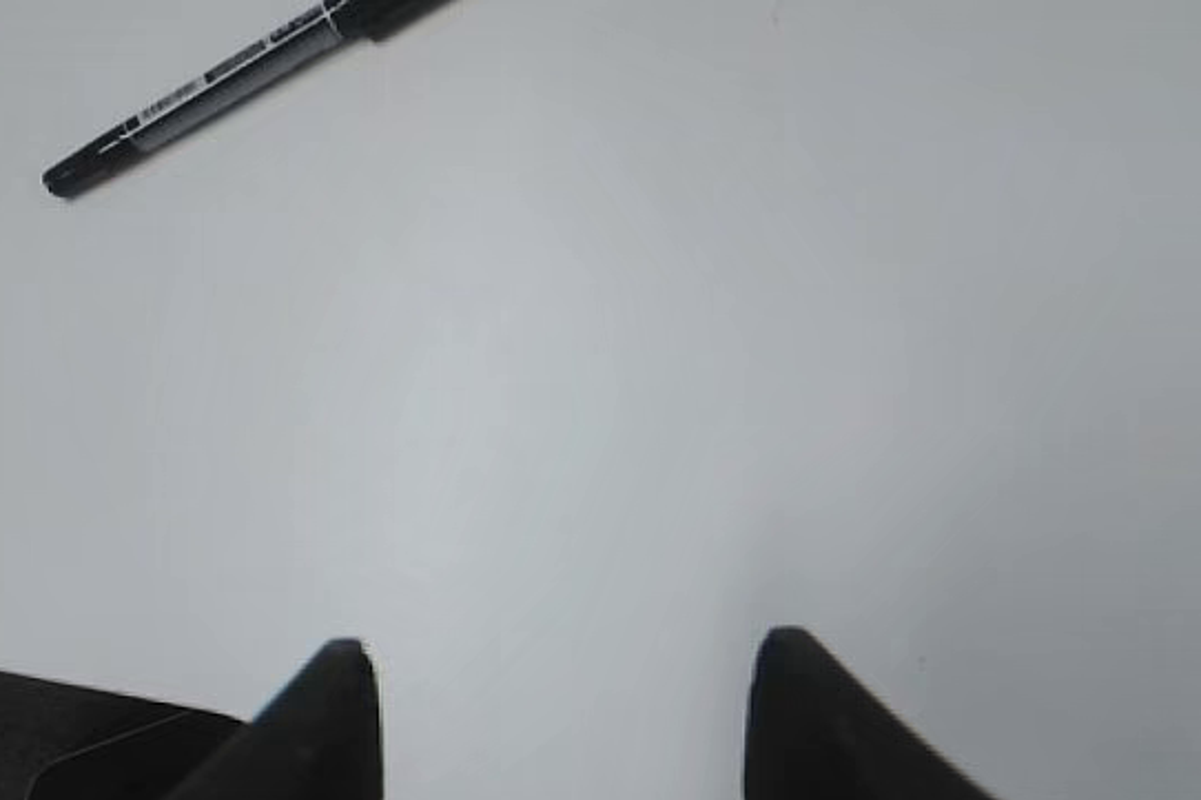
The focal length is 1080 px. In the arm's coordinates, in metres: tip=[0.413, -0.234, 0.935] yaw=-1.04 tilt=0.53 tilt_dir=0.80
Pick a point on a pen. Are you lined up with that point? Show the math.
Pen: pixel (240, 78)
Spot straight below the gripper: (649, 644)
Error right in the picture ≈ -0.105 m
Error up in the picture ≈ 0.146 m
Picture right, in the arm's axes = (cos(yaw), sin(yaw)) = (cos(-1.04), sin(-1.04)) = (0.506, -0.862)
Picture up, in the arm's axes = (-sin(yaw), cos(yaw)) = (0.862, 0.506)
Move = error right · picture right + error up · picture up = -0.105 · (0.506, -0.862) + 0.146 · (0.862, 0.506) = (0.073, 0.164) m
Target = tip + move = (0.413, -0.234) + (0.073, 0.164) = (0.486, -0.070) m
Length of the move = √(0.073² + 0.164²) = 0.180 m
Lined up (within 0.02 m)? 0.180 ≥ 0.02, so no
